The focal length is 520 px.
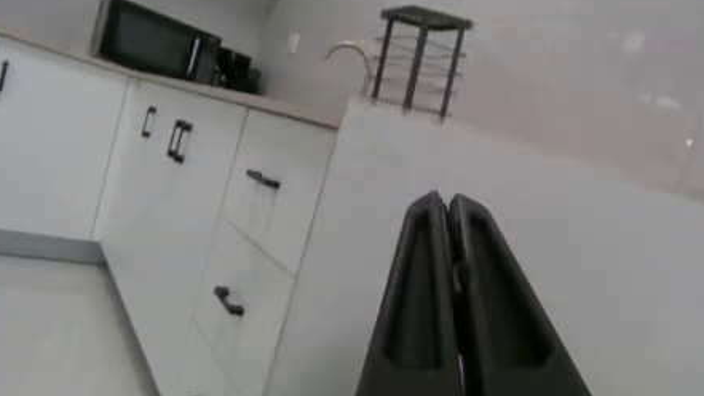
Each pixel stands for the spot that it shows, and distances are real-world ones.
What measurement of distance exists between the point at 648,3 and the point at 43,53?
1.729 m

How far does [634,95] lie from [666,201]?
71.7cm

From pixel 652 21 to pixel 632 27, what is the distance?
0.121 ft

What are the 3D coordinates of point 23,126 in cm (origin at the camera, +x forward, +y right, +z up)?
(177.9, -101.6, 21.8)

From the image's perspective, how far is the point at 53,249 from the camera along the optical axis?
6.222 ft

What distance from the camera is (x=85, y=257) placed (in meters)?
1.951

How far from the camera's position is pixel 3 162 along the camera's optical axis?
177.4 cm

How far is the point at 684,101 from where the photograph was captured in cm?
90.4

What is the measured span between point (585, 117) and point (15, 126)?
1.686 metres

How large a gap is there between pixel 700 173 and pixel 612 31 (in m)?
0.328

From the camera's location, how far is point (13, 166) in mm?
1785

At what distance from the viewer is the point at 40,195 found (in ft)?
6.016

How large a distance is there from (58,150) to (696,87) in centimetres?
182.7

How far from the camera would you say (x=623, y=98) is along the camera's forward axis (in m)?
0.960

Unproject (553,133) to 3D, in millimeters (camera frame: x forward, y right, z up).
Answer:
(1109, 442, 140)

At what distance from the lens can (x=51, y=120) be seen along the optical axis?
1809mm

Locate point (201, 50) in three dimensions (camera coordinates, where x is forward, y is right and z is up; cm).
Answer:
(234.8, -62.3, 62.1)

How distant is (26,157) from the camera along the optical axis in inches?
70.71
